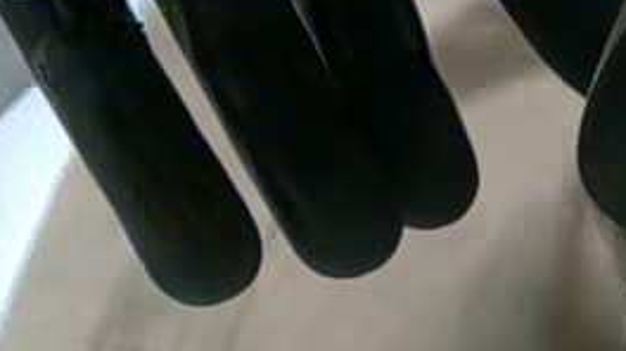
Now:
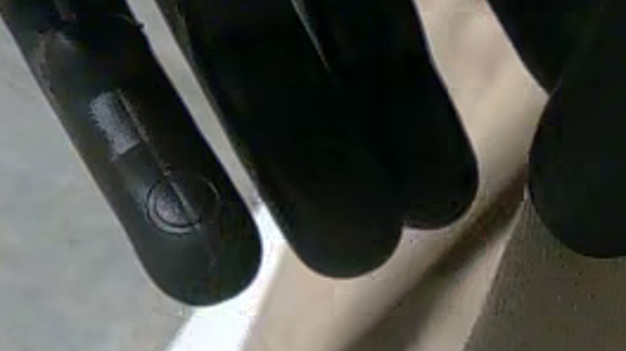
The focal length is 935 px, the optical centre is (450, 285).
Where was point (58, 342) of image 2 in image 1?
out of view
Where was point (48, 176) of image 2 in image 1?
out of view
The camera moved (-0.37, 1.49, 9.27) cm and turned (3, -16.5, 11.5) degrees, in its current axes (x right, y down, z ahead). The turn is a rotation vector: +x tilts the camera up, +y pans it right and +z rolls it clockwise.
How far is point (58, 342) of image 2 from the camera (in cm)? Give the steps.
Same point in image 1: out of view, so can't triangulate
Estimated depth ~ 58.3 cm
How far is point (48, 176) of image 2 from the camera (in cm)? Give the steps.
Same point in image 1: out of view, so can't triangulate
Estimated depth ~ 57.4 cm
